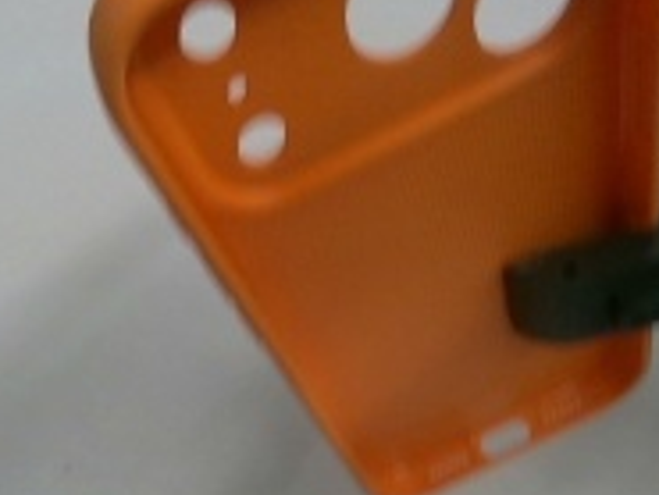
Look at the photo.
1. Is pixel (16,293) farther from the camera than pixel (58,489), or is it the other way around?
pixel (16,293)
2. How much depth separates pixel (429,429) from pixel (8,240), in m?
0.064
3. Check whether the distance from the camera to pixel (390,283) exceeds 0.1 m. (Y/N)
Y
